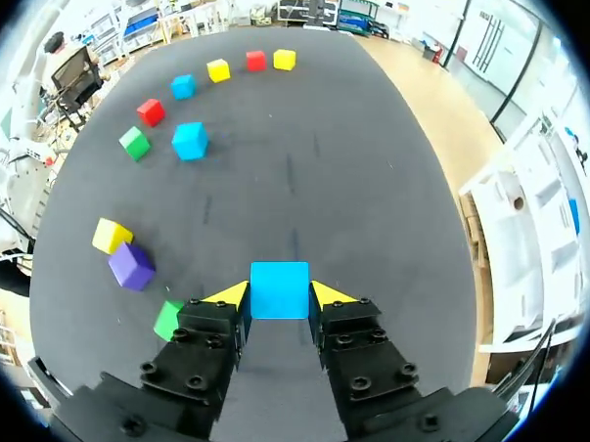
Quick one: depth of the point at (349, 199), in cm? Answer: Maybe 20.3 cm.
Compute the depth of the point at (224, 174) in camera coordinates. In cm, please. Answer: That's 20.5 cm.
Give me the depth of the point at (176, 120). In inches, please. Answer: The depth is 9.3 in.
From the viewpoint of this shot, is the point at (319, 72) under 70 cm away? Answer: Yes
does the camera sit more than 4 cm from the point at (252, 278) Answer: Yes
